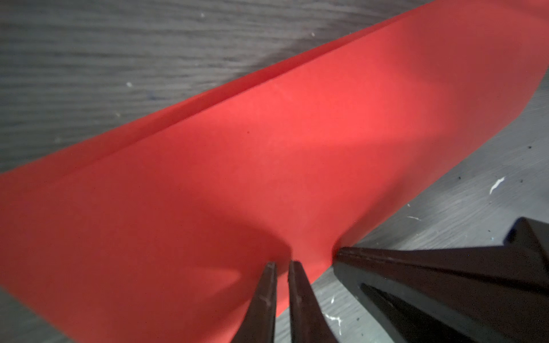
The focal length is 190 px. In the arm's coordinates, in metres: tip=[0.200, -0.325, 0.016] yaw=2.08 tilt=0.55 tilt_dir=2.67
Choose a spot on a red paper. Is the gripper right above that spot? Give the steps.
Red paper: at (145, 223)
Where the gripper would land: (278, 273)
Offset right in the image ≈ -0.052 m
Offset up in the image ≈ 0.037 m
Image right, in the arm's axes = (cos(yaw), sin(yaw)) = (cos(2.08), sin(2.08)) = (-0.487, 0.873)
Image up, in the arm's axes = (-sin(yaw), cos(yaw)) = (-0.873, -0.487)
Move = offset right · image right + offset up · image up = -0.052 · (-0.487, 0.873) + 0.037 · (-0.873, -0.487) = (-0.007, -0.063) m
New position = tip + move = (0.200, -0.325) + (-0.007, -0.063) = (0.193, -0.388) m
Distance to move = √((-0.007)² + (-0.063)²) = 0.063 m
Lined up (within 0.02 m)? 0.063 ≥ 0.02, so no
